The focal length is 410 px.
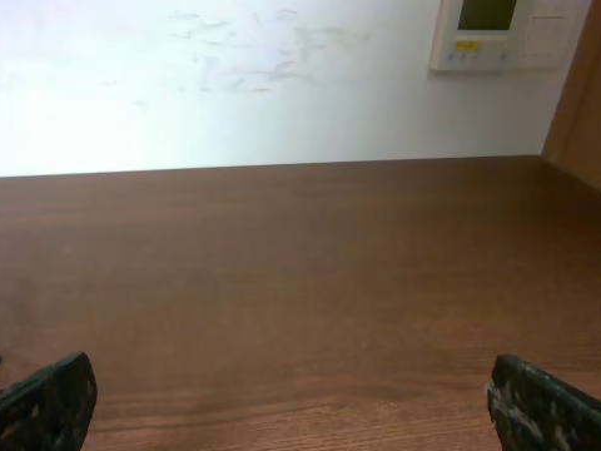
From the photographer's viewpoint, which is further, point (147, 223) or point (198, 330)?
point (147, 223)

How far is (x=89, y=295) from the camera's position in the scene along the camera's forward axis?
0.369m

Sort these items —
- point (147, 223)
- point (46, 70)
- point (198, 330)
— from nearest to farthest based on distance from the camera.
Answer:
point (198, 330) → point (147, 223) → point (46, 70)

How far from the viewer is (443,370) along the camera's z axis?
0.314 m

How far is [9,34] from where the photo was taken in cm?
48.4

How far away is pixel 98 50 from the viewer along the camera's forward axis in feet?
1.683

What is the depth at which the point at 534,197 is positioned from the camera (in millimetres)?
585

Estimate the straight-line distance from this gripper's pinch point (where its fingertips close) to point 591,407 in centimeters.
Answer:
5.7

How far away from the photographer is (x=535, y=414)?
77 millimetres

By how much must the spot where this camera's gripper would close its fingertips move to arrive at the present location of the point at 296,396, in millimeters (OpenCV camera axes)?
(-1, 87, 193)

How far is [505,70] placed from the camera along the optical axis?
0.641 meters

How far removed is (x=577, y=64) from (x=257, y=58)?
1.681ft

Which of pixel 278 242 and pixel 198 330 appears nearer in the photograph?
pixel 198 330

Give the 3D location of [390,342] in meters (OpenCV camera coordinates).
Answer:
(0.074, 0.096, 0.336)

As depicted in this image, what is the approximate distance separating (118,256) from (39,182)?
24.4 cm

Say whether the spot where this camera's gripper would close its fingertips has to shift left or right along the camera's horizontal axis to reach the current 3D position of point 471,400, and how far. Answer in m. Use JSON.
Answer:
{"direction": "right", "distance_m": 0.125}

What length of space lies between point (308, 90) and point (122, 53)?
0.842 feet

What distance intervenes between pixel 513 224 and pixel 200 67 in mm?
459

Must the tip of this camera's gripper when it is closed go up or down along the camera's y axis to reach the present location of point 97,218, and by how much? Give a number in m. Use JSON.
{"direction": "up", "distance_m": 0.043}

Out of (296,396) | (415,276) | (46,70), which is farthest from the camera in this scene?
(46,70)

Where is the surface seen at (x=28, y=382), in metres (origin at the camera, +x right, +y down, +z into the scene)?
(-0.051, 0.029, 0.074)

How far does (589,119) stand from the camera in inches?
25.54

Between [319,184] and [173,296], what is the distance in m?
0.290

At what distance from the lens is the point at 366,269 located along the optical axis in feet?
1.377

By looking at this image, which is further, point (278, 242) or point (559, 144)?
point (559, 144)

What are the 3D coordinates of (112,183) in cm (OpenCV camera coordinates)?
(-26.6, -5.9, 56.6)

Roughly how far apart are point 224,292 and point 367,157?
15.14 inches
